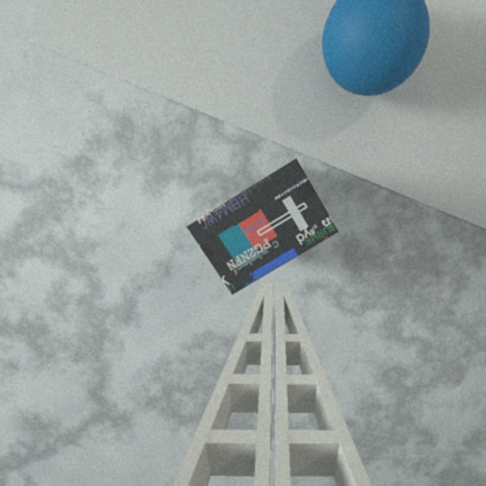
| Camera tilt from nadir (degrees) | 12 degrees |
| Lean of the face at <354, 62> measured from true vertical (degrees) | 39 degrees |
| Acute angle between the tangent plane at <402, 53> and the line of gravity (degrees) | 54 degrees |
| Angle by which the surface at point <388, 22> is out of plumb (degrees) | 82 degrees |
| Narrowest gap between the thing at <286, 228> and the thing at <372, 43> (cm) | 6.2 cm |
